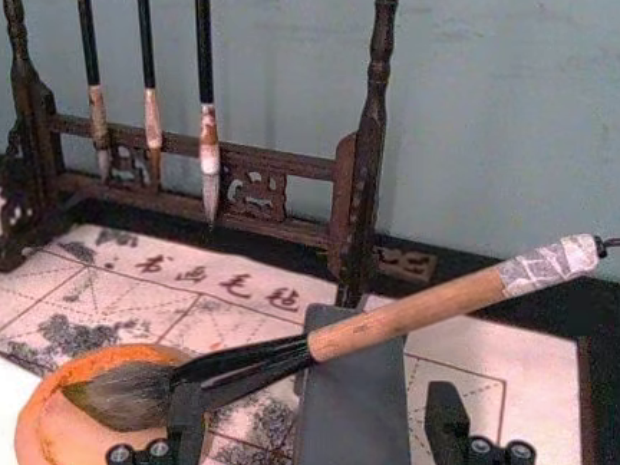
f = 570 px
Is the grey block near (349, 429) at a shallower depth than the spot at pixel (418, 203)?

Yes

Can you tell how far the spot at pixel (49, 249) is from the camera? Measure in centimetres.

43.3cm

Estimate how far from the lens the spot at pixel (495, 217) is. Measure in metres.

0.445m

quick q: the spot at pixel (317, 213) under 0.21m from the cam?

No

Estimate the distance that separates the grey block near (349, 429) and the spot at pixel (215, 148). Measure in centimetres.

19.0cm

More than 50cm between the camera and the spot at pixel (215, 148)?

No

